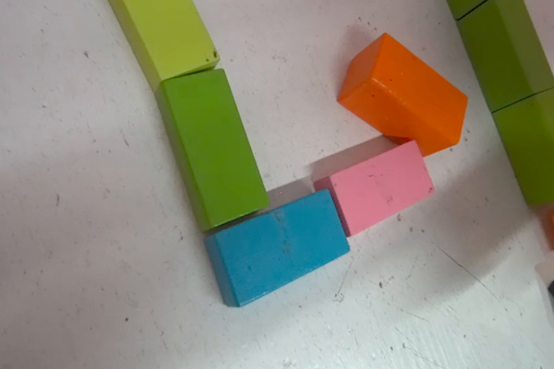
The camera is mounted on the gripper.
1. Would the blue block at (x=276, y=244) go between two walls 60 millimetres apart? (Y/N)
Y
2. How long does the blue block at (x=276, y=244) measure from end to end? Answer in a sentence.
At its longest, the blue block at (x=276, y=244) measures roughly 61 millimetres.
3. i need the depth for the blue block at (x=276, y=244)
Answer in a sentence.
From where the picture was taken, the blue block at (x=276, y=244) is about 183 millimetres away.
